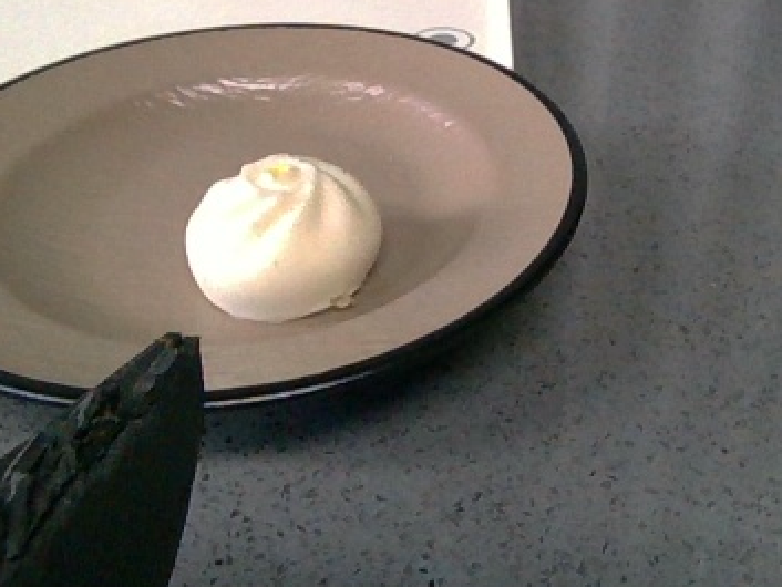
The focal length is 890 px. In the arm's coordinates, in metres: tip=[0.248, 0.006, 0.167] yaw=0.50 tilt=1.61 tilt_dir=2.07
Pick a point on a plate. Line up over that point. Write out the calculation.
Plate: pixel (18, 240)
Spot straight below the gripper: below the image
Error right in the image ≈ -0.154 m
Error up in the image ≈ 0.158 m
Image right, in the arm's axes = (cos(yaw), sin(yaw)) = (cos(0.50), sin(0.50)) = (0.878, 0.479)
Image up, in the arm's axes = (-sin(yaw), cos(yaw)) = (-0.479, 0.878)
Move = error right × image right + error up × image up = -0.154 × (0.878, 0.479) + 0.158 × (-0.479, 0.878) = (-0.211, 0.065) m
New position = tip + move = (0.248, 0.006) + (-0.211, 0.065) = (0.037, 0.071) m
Length of the move = √((-0.211)² + 0.065²) = 0.221 m
Lined up before the move (within 0.02 m)? 0.221 ≥ 0.02, so no
